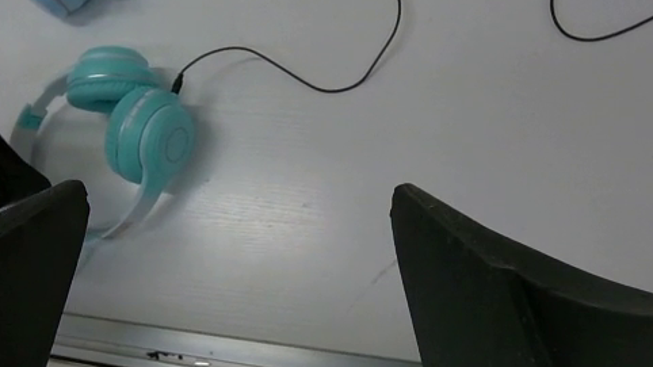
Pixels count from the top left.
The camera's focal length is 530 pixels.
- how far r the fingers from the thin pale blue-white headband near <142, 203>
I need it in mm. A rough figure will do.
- ~360 mm.
